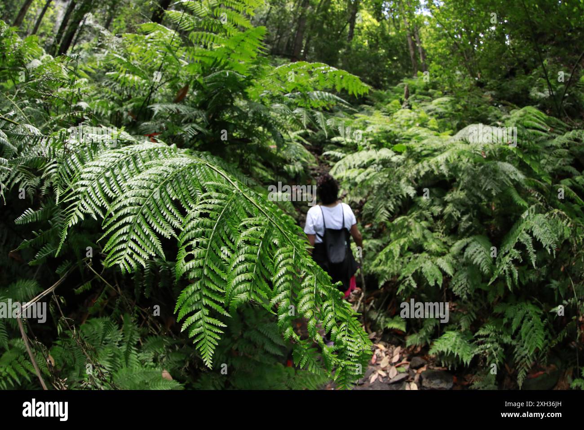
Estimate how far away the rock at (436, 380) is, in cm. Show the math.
Opposite edges: (420, 379), (453, 379)
True span ≈ 34.8 cm
Span in the image = 453 − 420 = 33 px
Focal length ≈ 350 px
Distance = focal length × true span / span in the image = 350 × 34.8 / 33 = 369.1 cm
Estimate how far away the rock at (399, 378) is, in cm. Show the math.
Opposite edges: (388, 383), (408, 373)
True span ≈ 24.2 cm
Span in the image = √((408 − 388)² + (383 − 373)²) = 22 px
Distance = focal length × true span / span in the image = 350 × 24.2 / 22 = 385.0 cm
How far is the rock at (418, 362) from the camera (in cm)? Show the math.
Opposite edges: (409, 362), (426, 362)
True span ≈ 19.6 cm
Span in the image = 426 − 409 = 17 px
Distance = focal length × true span / span in the image = 350 × 19.6 / 17 = 403.5 cm
